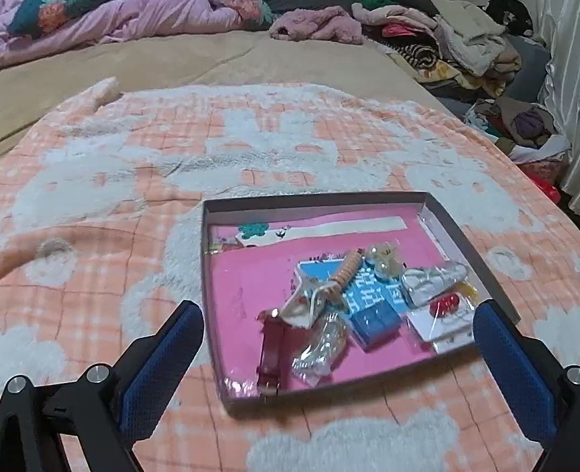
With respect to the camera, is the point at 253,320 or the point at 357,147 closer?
the point at 253,320

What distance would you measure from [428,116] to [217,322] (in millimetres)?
711

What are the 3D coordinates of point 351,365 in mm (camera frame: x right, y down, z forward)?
(53, 118, 282)

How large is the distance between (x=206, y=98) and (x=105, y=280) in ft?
1.62

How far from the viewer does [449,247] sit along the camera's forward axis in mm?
394

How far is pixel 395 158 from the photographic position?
22.32 inches

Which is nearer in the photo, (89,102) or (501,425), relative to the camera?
(501,425)

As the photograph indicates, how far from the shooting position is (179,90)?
0.69 m

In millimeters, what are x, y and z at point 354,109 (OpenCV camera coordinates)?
(145, -290, 717)

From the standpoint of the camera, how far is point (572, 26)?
1.03 m

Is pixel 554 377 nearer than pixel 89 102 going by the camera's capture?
Yes

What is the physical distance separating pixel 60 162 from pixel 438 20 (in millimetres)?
1825

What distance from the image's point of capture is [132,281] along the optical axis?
12.52 inches

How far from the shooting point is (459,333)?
0.960 ft

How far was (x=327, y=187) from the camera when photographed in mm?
477

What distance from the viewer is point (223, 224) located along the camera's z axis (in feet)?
1.28

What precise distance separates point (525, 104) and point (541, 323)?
153.8 cm

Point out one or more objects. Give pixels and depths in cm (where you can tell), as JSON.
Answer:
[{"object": "orange spiral hair tie", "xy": [345, 273]}, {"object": "shallow tray", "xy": [214, 302]}, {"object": "maroon strap", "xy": [272, 346], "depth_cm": 24.1}]
